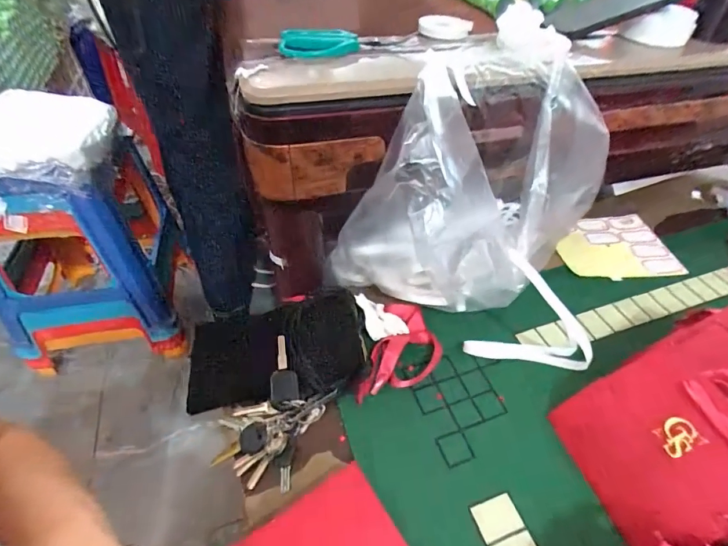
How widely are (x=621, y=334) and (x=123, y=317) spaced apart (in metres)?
0.97

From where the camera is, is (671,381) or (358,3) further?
(358,3)

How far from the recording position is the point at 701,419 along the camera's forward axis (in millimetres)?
356

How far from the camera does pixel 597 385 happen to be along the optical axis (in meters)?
0.41

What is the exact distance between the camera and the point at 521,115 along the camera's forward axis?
0.44m

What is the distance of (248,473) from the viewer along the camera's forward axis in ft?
1.31

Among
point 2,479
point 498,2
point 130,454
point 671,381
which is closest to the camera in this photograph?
point 2,479

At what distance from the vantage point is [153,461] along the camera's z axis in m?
0.85

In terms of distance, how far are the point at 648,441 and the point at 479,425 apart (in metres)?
0.15

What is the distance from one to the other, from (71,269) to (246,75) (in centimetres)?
112.0

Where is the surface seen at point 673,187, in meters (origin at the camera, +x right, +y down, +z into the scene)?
(0.560, -0.155, 0.726)

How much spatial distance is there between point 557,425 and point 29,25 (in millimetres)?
1972

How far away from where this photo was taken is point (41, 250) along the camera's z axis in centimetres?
109.4

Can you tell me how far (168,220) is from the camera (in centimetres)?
110.0

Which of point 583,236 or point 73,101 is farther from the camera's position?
point 73,101

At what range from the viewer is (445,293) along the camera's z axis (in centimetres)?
48.4

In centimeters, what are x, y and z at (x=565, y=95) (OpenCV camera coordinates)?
(20.8, -18.3, 41.3)

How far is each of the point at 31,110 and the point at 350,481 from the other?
96.1 cm

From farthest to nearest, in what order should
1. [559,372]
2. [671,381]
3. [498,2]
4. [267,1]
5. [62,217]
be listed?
[62,217] → [267,1] → [498,2] → [559,372] → [671,381]

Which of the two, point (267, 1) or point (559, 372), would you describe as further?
point (267, 1)

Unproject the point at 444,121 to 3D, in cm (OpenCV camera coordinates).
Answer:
(6.9, -12.9, 34.2)

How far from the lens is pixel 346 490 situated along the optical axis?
36.0 cm

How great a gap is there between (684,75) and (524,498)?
53.3 cm
